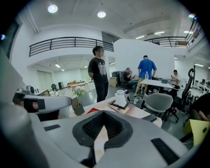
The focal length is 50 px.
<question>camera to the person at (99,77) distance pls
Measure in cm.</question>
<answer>Roughly 101.2 cm from the viewpoint.</answer>
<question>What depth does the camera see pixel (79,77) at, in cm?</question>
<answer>Approximately 502.5 cm.</answer>
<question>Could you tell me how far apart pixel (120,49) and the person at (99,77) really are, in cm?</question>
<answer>About 338.3 cm, straight-line.</answer>
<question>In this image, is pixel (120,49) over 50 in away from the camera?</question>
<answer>Yes</answer>
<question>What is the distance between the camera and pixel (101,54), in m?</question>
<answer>I'd say 0.958 m.</answer>
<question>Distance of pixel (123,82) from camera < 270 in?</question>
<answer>Yes</answer>
